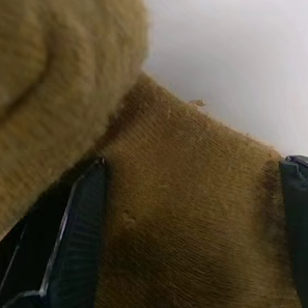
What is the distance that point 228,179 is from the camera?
97mm

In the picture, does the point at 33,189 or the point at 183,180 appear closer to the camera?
the point at 33,189

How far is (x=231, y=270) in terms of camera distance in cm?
9.1

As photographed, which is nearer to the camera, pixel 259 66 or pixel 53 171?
pixel 53 171

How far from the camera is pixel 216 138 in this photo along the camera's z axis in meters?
0.100

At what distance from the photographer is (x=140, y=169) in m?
0.098

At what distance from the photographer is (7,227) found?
6.8cm

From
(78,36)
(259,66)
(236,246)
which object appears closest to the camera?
(78,36)

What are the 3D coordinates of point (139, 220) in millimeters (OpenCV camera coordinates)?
(-3, 15, 95)

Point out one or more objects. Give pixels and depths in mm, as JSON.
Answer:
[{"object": "mustard-yellow sock", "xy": [141, 227], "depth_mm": 95}]

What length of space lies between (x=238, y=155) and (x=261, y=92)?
0.044 m

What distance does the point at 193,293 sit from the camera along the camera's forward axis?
0.091 metres

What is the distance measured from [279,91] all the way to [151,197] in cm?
6.8

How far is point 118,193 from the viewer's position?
9.7 centimetres

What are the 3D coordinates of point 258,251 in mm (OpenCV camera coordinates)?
(24, 22, 92)

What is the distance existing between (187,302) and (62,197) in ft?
0.133

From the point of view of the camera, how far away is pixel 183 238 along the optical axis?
9.3 cm
